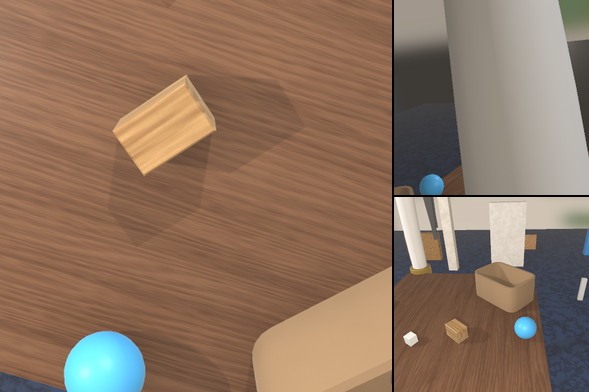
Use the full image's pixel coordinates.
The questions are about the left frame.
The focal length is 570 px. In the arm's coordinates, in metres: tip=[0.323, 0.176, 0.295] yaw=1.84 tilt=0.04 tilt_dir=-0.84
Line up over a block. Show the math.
Block: pixel (165, 126)
Going straight down, the gripper lands at: (174, 119)
Gap right in the picture ~ -0.005 m
Gap up in the picture ~ -0.005 m
Picture right, in the arm's axes = (cos(yaw), sin(yaw)) = (cos(1.84), sin(1.84)) = (-0.266, 0.964)
Picture up, in the arm's axes = (-sin(yaw), cos(yaw)) = (-0.964, -0.266)
Move = gap right * picture right + gap up * picture up = -0.005 * (-0.266, 0.964) + (-0.005) * (-0.964, -0.266) = (0.006, -0.003) m
New position = tip + move = (0.323, 0.176) + (0.006, -0.003) = (0.329, 0.173) m
Length of the move = sqrt(0.006**2 + (-0.003)**2) = 0.007 m
Lined up before the move (within 0.02 m)? 0.007 < 0.02, so yes
